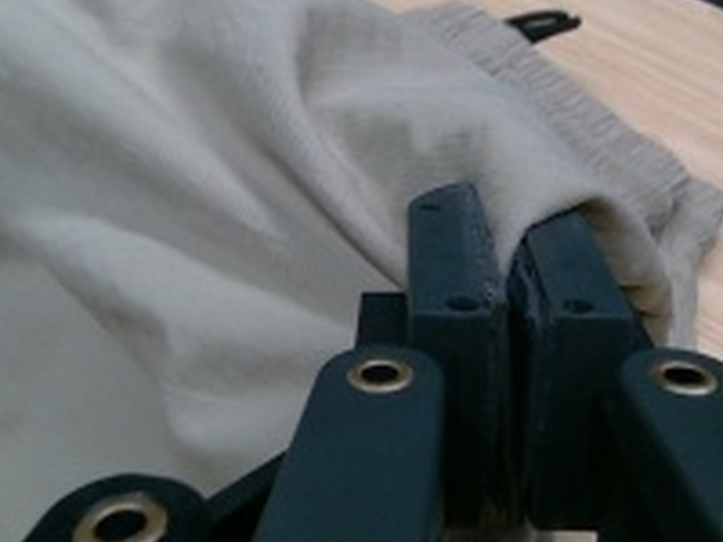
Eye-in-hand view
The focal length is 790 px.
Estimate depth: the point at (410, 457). ~6.3 centimetres
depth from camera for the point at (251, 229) ~13.2 centimetres
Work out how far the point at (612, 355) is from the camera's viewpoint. ~7.9 centimetres
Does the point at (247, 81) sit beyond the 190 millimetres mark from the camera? no
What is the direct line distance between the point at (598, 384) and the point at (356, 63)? ~8.9 centimetres
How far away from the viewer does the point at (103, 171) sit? ~14.8 centimetres
